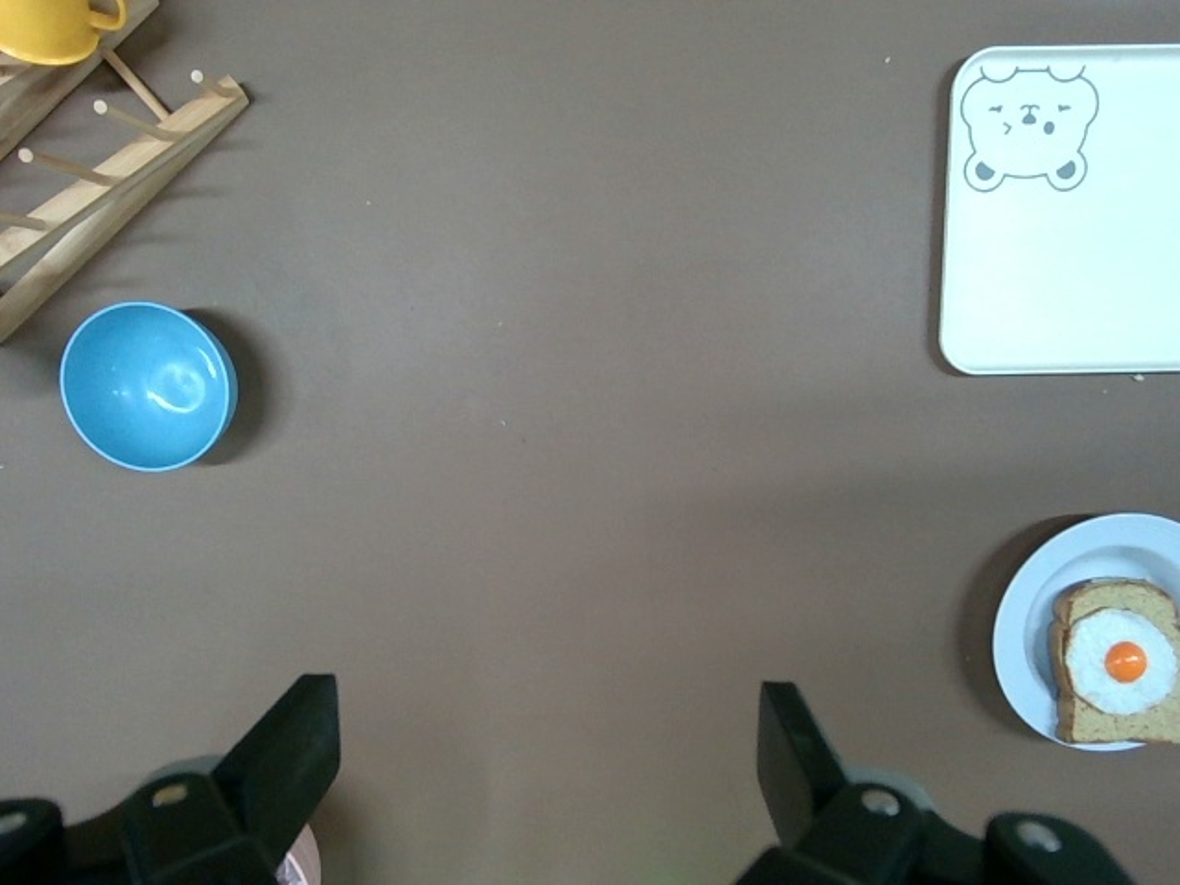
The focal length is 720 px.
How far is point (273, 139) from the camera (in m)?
0.591
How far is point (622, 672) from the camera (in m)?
0.657
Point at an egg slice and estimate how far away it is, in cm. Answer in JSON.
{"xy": [1120, 659], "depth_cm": 61.0}
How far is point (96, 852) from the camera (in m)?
0.100
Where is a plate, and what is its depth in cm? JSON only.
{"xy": [1062, 137], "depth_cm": 59.8}
